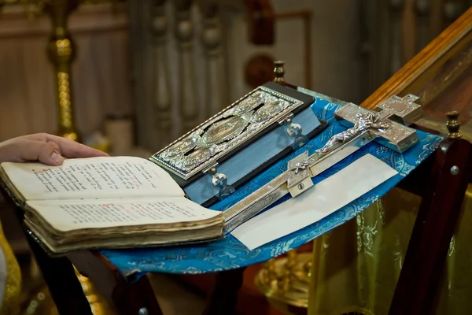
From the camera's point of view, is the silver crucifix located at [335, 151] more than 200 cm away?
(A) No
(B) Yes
(A) No

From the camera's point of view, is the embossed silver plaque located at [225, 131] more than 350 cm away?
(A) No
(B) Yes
(A) No

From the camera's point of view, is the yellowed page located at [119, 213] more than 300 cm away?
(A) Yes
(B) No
(B) No

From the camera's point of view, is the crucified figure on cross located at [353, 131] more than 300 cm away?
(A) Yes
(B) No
(B) No

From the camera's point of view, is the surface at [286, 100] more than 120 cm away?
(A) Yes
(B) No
(A) Yes

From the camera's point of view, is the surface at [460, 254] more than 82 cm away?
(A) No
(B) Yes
(B) Yes

